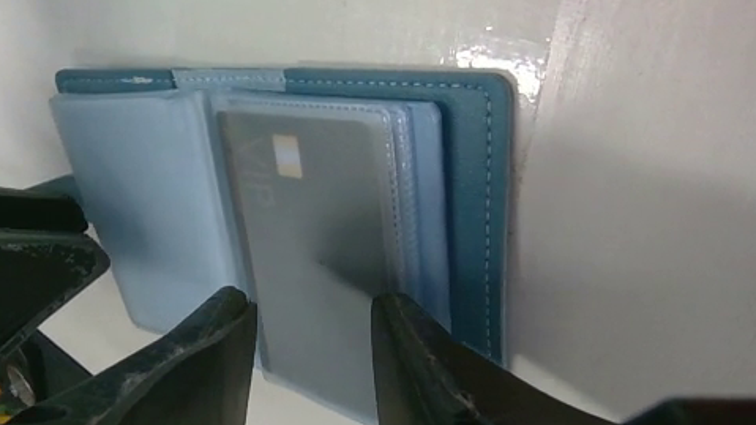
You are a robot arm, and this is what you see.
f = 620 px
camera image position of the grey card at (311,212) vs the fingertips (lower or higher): Higher.
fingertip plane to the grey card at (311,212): 2 centimetres.
